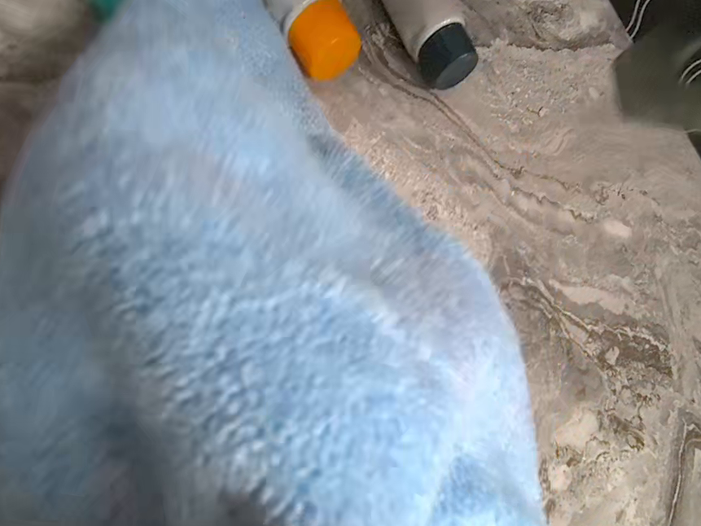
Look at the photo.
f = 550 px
[INFO] deeper of the spot at pixel (634, 334) and the spot at pixel (435, 171): The spot at pixel (634, 334)
[INFO] the spot at pixel (687, 163) distance from viewpoint: 47.5cm
[INFO] depth of the spot at pixel (595, 234): 35.0cm
[INFO] the spot at pixel (432, 173) vs the spot at pixel (336, 37) closest: The spot at pixel (336, 37)
[INFO] the spot at pixel (664, 409) distance from viewpoint: 32.2cm
[INFO] 3D dist the spot at pixel (595, 234) to the spot at pixel (336, 37): 20.8cm
